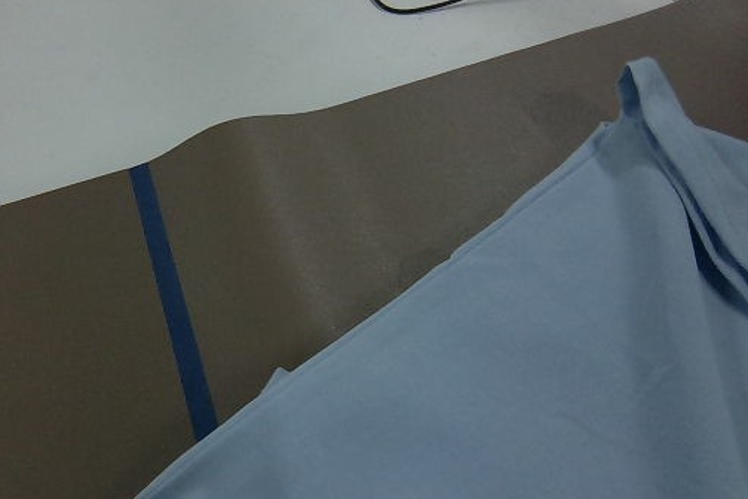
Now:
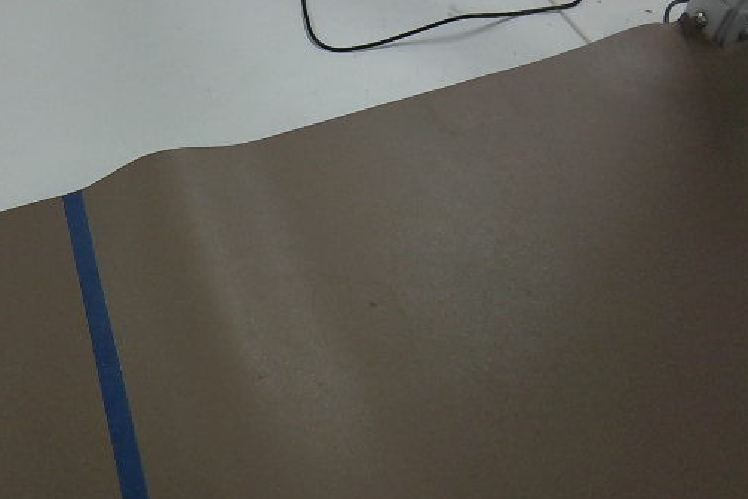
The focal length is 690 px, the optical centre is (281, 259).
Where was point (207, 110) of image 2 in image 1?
[265, 78]
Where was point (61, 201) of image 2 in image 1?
[128, 174]
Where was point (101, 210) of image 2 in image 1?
[170, 183]
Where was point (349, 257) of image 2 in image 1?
[436, 231]
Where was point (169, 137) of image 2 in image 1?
[228, 107]
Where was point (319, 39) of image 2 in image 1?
[382, 1]
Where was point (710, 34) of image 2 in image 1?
out of view
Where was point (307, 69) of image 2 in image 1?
[370, 32]
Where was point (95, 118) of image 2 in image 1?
[151, 88]
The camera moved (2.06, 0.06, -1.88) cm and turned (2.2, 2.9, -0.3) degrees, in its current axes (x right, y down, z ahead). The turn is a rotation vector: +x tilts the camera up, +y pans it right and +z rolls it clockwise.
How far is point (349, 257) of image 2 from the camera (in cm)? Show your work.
In image 1: (436, 231)
Lens distortion: small
Without the rotation = (436, 231) rotated by (-2.2, -2.9, 0.3) degrees = (400, 258)
Parallax in x = 400 − 349 = 51 px
Pixels from centre = 400 − 281 = 119 px
Depth = (focal length × move right − pixels from centre × move ahead) / parallax = (690 × 2.06 − 119 × (-1.88)) / 51 = (1421.4 − (-223.72)) / 51 = 1645.12 / 51 = 32.3 cm
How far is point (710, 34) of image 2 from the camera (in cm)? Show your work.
In image 1: out of view, so can't triangulate
Depth by eye ≈ 39.0 cm
